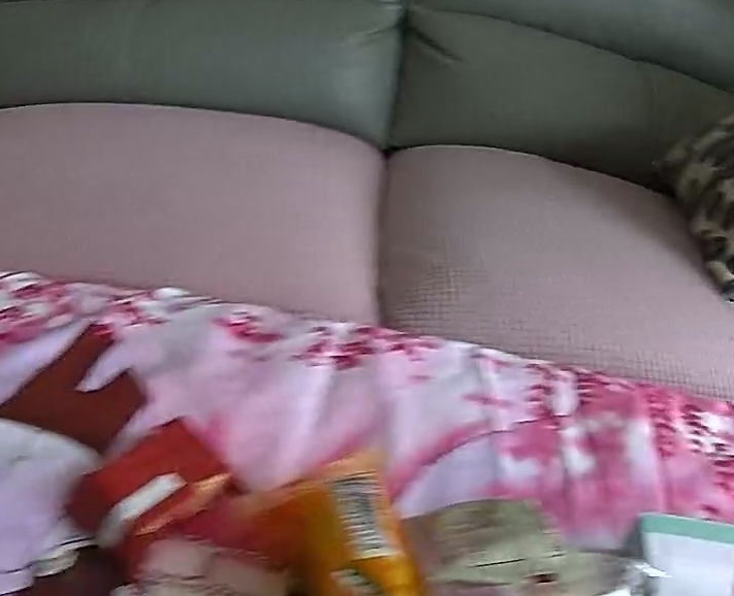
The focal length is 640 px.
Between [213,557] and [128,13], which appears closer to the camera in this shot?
[213,557]

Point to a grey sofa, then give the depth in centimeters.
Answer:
[188, 25], 92.4 centimeters

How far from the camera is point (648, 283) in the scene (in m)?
0.598

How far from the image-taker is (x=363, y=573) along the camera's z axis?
8.39 inches

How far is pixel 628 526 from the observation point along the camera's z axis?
0.325 meters

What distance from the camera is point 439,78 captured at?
96.1cm

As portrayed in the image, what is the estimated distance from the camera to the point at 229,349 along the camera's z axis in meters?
0.394

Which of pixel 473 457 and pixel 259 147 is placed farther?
pixel 259 147

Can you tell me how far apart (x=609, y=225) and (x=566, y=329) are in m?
0.248

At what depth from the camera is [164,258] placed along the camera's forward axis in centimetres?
51.2

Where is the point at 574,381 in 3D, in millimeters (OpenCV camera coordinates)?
(153, 54, 445)

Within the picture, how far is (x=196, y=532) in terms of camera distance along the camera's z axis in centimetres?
27.4

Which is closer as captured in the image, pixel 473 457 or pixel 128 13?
pixel 473 457

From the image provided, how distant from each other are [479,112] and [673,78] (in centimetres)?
37.8

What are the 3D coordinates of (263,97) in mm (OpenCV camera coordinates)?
(-145, -315, 942)

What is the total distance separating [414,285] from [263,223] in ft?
0.505

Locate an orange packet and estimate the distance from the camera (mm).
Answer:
[358, 550], 235 mm

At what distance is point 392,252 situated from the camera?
0.640m

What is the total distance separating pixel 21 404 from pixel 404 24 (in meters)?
0.887

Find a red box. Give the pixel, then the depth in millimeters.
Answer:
(144, 483), 261 millimeters
